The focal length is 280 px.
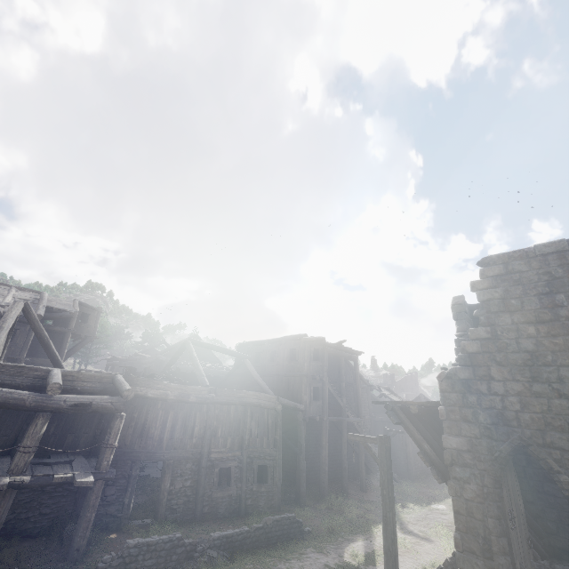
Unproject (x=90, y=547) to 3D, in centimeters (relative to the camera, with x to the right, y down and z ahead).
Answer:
(-645, 872, 945)

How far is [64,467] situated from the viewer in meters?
9.55

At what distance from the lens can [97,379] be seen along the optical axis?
1215cm

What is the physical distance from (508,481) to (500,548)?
1700 millimetres

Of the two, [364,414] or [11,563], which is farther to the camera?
[364,414]

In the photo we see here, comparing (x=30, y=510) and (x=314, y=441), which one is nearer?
(x=30, y=510)

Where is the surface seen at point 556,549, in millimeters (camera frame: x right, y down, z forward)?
(9930, 9671, 10367)

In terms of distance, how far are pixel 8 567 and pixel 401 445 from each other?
29180mm

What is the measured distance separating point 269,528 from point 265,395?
6515 millimetres

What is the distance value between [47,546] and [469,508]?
13.3 metres

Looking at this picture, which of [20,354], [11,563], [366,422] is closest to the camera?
[11,563]

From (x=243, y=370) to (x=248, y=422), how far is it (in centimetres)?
601

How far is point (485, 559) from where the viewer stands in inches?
301

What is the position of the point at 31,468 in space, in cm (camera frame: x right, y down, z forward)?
(-802, 585, 902)

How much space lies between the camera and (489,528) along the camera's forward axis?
7734 millimetres

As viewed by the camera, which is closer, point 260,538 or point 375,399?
point 260,538

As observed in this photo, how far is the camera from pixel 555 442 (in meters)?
7.47

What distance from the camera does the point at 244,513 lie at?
14.6 metres

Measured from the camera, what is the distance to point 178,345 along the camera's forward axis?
33188mm

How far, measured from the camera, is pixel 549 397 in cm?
779

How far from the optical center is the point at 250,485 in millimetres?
15320

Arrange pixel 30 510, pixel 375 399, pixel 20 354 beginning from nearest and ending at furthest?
pixel 30 510, pixel 20 354, pixel 375 399

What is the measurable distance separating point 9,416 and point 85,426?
2454mm
